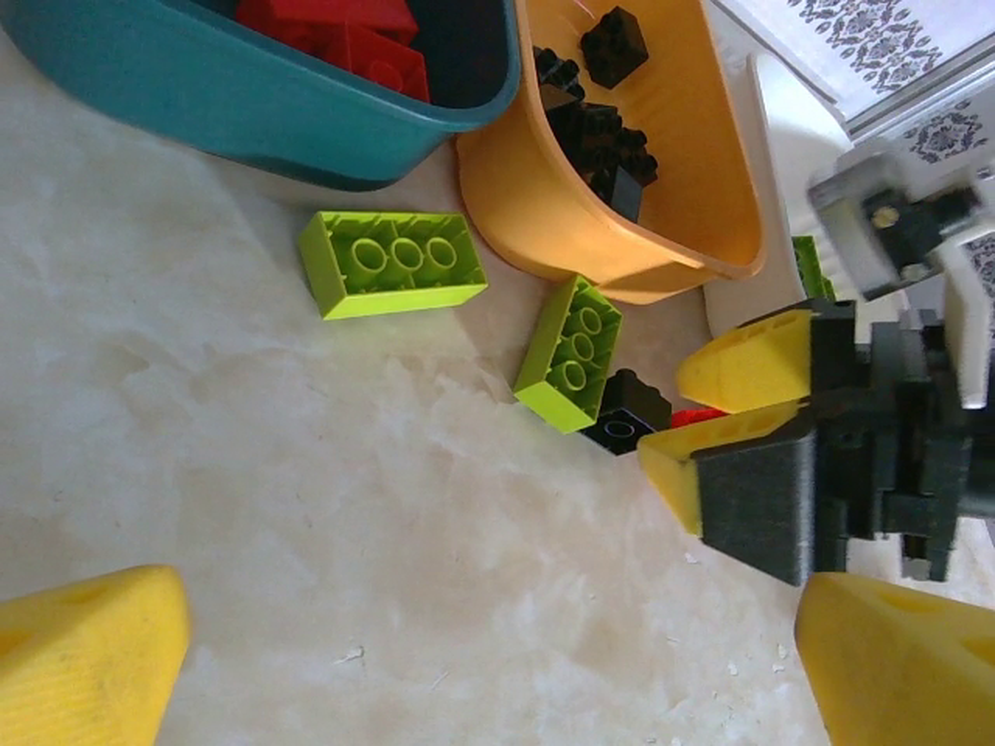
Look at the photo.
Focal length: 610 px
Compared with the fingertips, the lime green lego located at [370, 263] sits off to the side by 4.3 cm left.
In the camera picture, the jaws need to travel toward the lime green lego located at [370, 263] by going up.
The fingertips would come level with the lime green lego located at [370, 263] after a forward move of 14.4 cm.
